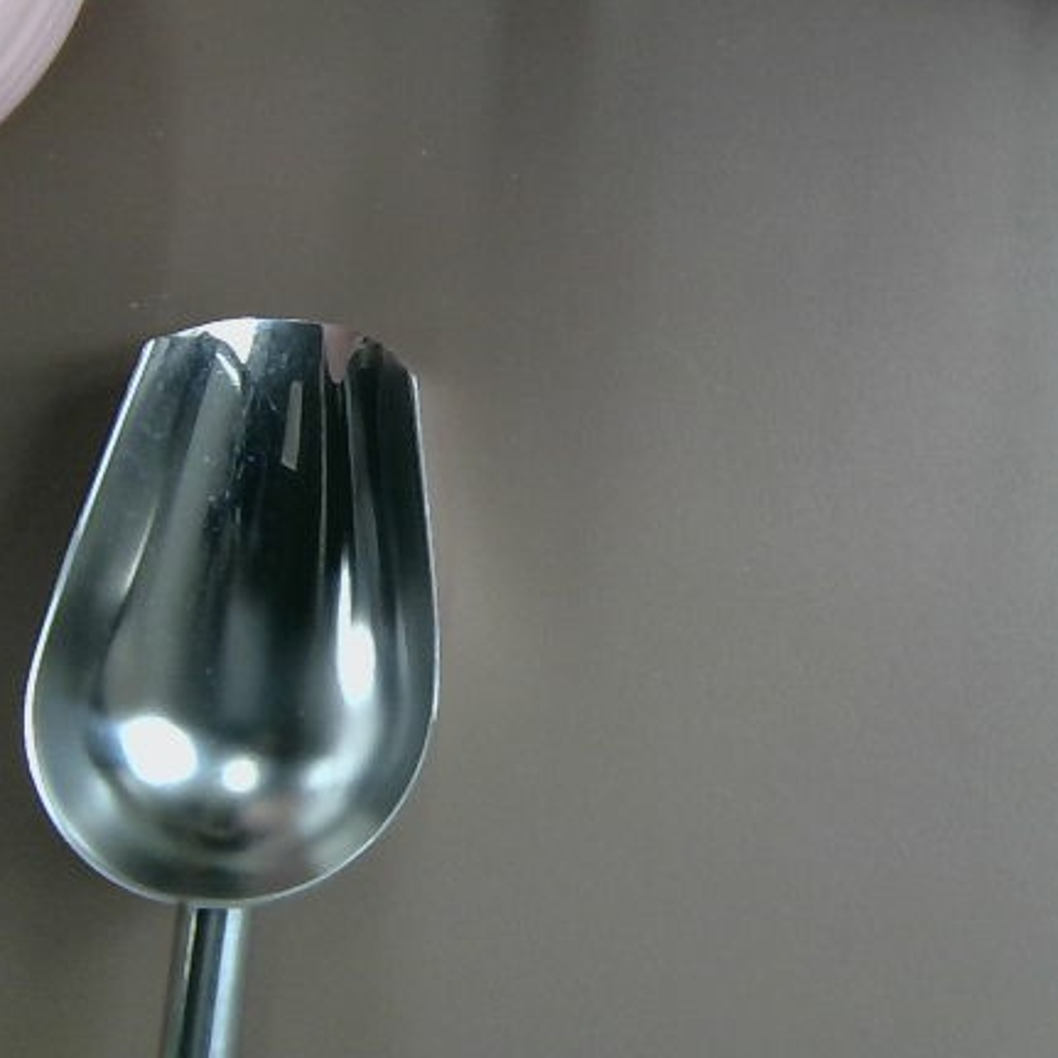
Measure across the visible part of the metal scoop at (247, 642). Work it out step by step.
Actual span ≈ 14.7 cm
Edges: (169, 899), (344, 331)
Span in pixels = √((344 − 169)² + (899 − 331)²) = 594 px
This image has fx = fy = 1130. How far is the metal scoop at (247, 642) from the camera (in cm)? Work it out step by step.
Distance from the camera = focal length × actual span ÷ span in pixels = 1130 × 14.7 ÷ 594 = 28.0 cm
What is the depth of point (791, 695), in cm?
32.6
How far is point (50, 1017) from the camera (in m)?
0.31
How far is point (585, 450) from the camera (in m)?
0.32
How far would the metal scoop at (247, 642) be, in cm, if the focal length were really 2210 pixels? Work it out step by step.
Distance from the camera = focal length × actual span ÷ span in pixels = 2210 × 14.7 ÷ 594 = 54.7 cm
